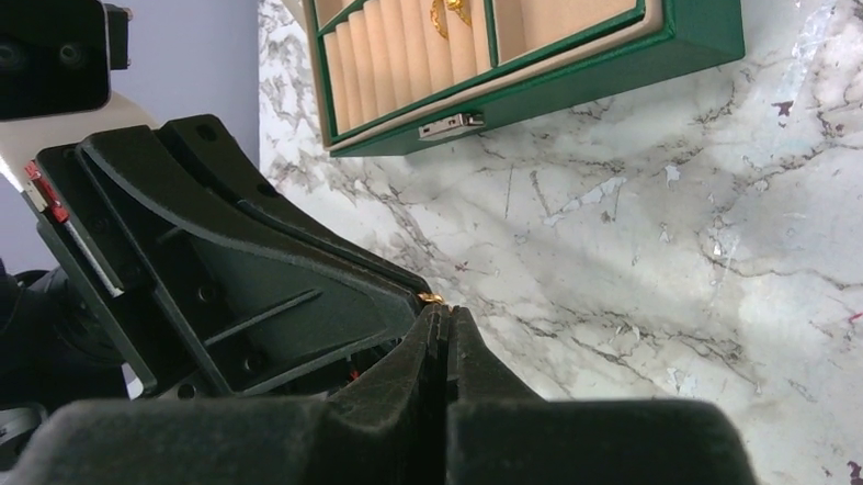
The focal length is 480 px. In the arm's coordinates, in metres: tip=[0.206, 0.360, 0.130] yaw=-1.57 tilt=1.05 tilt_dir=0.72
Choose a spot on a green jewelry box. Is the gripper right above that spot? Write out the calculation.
Green jewelry box: at (443, 64)
Spot straight below the gripper: (640, 268)
Gap right in the picture ≈ -0.069 m
Gap up in the picture ≈ 0.094 m
Picture right, in the arm's axes = (cos(yaw), sin(yaw)) = (cos(-1.57), sin(-1.57)) = (0.001, -1.000)
Picture up, in the arm's axes = (-sin(yaw), cos(yaw)) = (1.000, 0.001)
Move = gap right × picture right + gap up × picture up = -0.069 × (0.001, -1.000) + 0.094 × (1.000, 0.001) = (0.094, 0.069) m
New position = tip + move = (0.206, 0.360) + (0.094, 0.069) = (0.300, 0.429) m
Length of the move = √(0.094² + 0.069²) = 0.117 m
Lined up (within 0.02 m)? 0.117 ≥ 0.02, so no
